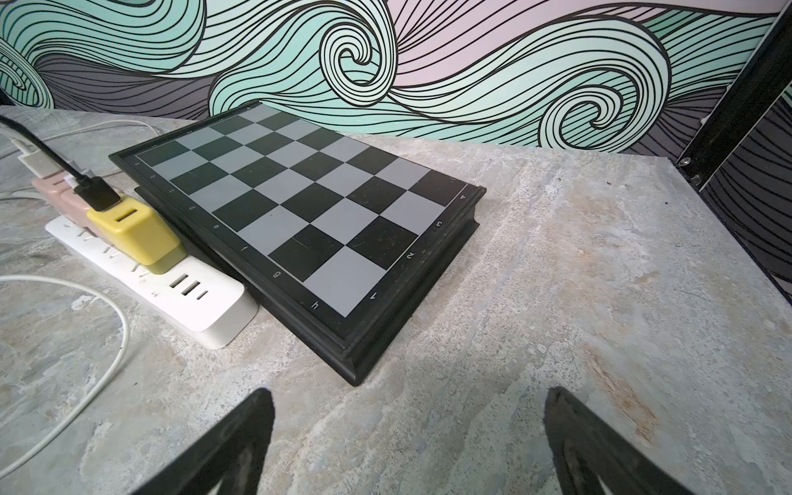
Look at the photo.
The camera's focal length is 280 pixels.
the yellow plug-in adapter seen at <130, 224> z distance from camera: 7.4 inches
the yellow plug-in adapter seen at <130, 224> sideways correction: 7.3 inches to the left
